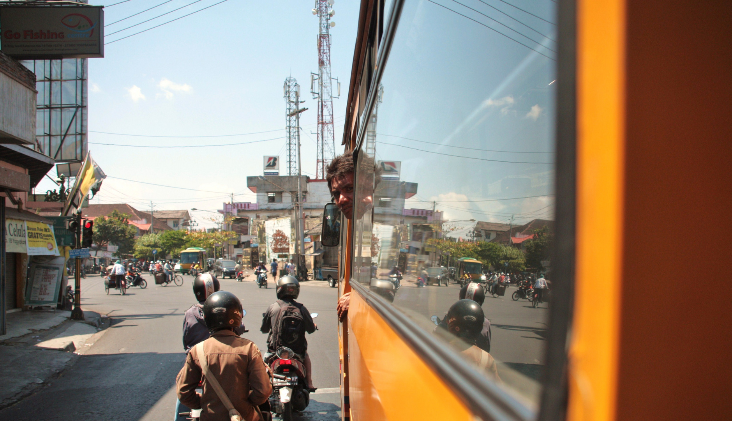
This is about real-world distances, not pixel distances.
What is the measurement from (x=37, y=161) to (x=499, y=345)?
14.6 metres

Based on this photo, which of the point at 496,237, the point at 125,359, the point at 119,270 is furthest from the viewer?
the point at 119,270

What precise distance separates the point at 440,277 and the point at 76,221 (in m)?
12.3

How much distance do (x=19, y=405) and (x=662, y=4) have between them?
6.93m

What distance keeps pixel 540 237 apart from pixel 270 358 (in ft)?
14.4

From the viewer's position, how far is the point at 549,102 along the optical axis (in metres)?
0.47

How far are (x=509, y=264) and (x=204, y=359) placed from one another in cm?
260

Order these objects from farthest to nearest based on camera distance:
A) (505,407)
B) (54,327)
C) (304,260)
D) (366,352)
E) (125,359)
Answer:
(304,260) > (54,327) > (125,359) > (366,352) > (505,407)

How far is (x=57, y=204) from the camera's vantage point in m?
13.1

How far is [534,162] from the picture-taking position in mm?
500

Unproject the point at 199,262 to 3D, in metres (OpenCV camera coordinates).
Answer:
(-15.78, 4.93, 42.25)

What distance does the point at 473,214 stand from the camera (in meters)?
0.70

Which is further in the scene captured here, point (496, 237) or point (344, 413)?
point (344, 413)

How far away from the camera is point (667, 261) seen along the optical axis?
1.15 ft

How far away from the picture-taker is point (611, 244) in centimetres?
35

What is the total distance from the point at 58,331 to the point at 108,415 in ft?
19.6

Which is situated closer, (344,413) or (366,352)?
(366,352)

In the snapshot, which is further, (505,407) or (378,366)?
(378,366)

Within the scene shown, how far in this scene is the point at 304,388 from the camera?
447cm

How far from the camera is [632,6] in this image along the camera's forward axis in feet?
1.13

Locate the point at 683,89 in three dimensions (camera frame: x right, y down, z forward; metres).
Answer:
(0.25, -0.10, 0.36)

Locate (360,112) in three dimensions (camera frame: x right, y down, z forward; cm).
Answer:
(-3, -53, 239)

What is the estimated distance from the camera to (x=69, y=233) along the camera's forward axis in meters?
11.8
